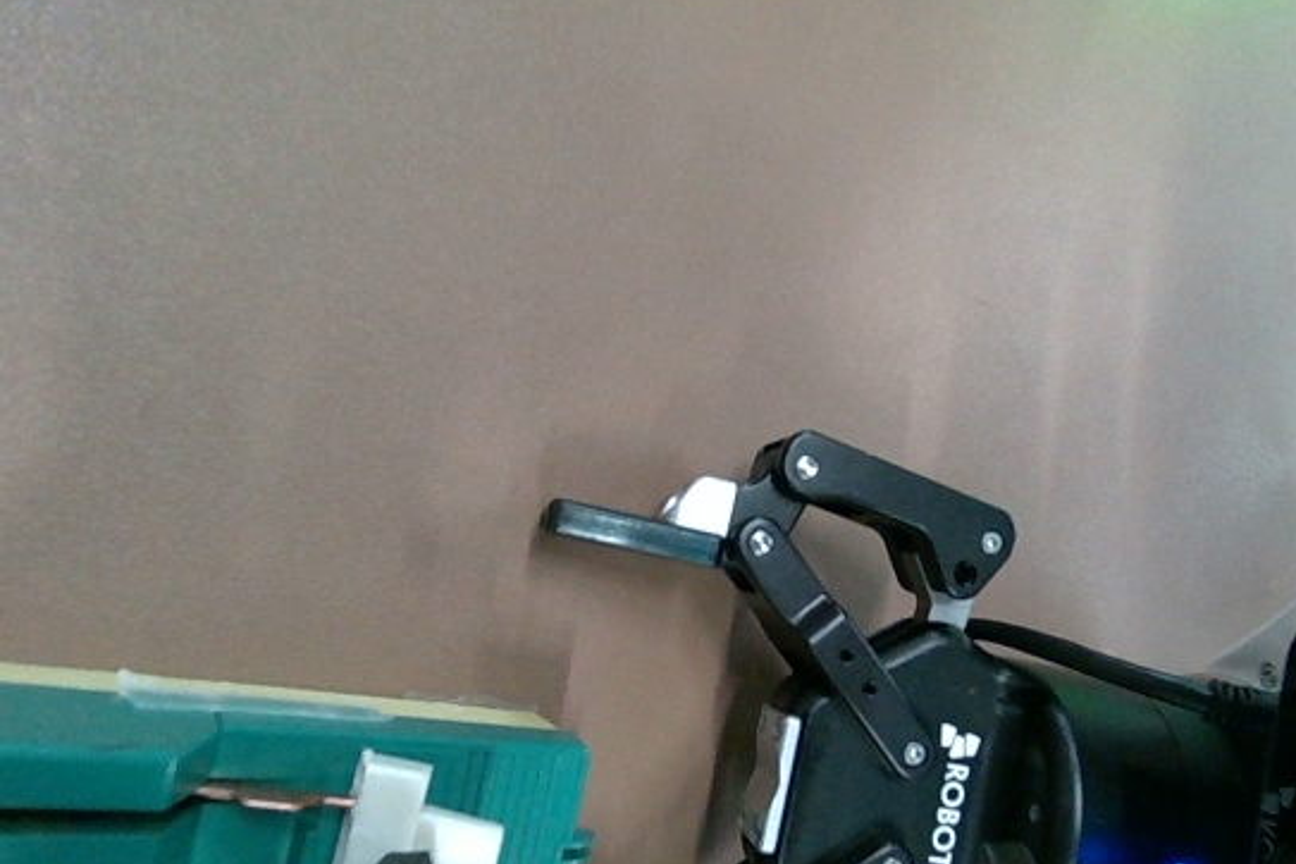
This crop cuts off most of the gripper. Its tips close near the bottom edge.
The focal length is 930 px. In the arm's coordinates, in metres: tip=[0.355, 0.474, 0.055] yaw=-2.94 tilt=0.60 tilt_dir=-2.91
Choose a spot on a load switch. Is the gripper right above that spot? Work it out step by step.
Load switch: at (242, 822)
Going straight down, the gripper lands at: (568, 762)
Offset right in the image ≈ -0.069 m
Offset up in the image ≈ 0.015 m (measured in the arm's xy plane; from this camera angle, the point appears below the landing spot)
Image right, in the arm's axes = (cos(yaw), sin(yaw)) = (cos(-2.94), sin(-2.94)) = (-0.980, -0.200)
Image up, in the arm's axes = (-sin(yaw), cos(yaw)) = (0.200, -0.980)
Move = offset right × image right + offset up × image up = -0.069 × (-0.980, -0.200) + 0.015 × (0.200, -0.980) = (0.071, -0.001) m
New position = tip + move = (0.355, 0.474) + (0.071, -0.001) = (0.426, 0.473) m
Distance to move = √(0.071² + (-0.001)²) = 0.071 m
Lined up (within 0.02 m)? 0.071 ≥ 0.02, so no
